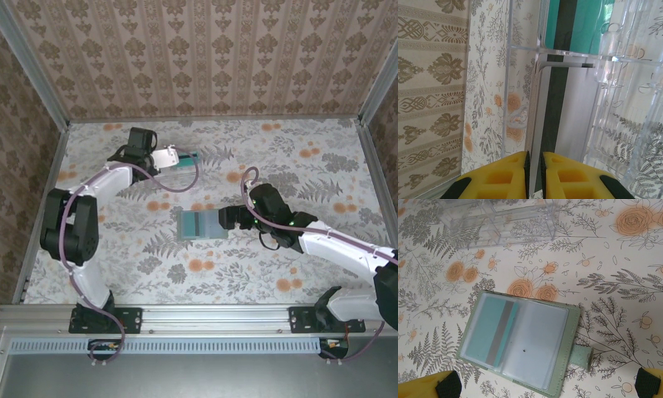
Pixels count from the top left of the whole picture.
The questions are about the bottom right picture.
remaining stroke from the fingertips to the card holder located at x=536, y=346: 4 in
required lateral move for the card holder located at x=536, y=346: left
